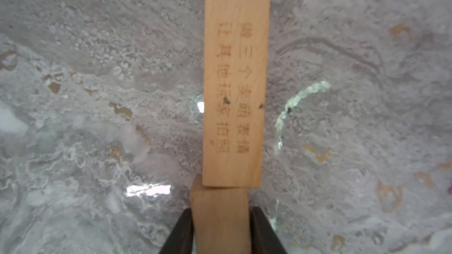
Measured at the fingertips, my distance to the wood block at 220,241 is 0.6 inches.
